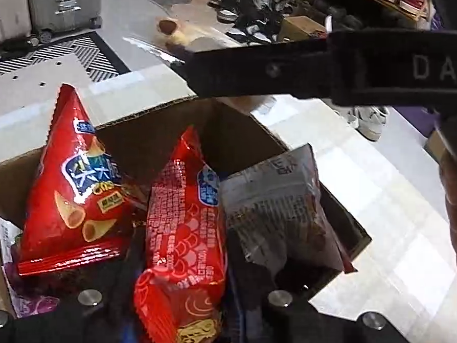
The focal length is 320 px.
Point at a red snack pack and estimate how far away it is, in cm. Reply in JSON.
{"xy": [179, 292], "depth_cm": 9.0}
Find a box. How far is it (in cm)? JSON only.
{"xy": [9, 188], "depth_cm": 21.4}
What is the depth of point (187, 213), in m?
0.108
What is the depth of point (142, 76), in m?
0.498
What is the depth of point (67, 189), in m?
0.160
